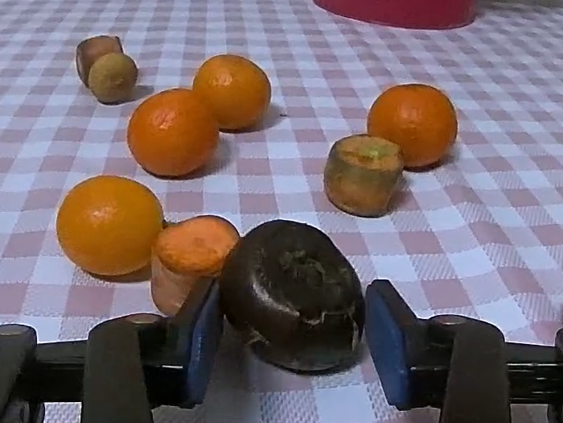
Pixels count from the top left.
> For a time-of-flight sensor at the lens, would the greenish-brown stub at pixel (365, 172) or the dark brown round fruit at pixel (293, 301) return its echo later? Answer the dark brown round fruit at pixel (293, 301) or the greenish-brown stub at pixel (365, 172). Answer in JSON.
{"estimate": "the greenish-brown stub"}
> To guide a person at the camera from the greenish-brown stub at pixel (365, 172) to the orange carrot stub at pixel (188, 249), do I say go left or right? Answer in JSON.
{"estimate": "left"}
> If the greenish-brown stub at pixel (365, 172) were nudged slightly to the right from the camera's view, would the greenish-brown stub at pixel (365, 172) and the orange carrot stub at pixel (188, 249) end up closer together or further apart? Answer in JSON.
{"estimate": "further apart"}
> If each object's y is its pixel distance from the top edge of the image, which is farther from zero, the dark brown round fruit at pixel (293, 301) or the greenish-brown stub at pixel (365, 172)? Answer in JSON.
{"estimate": "the dark brown round fruit"}
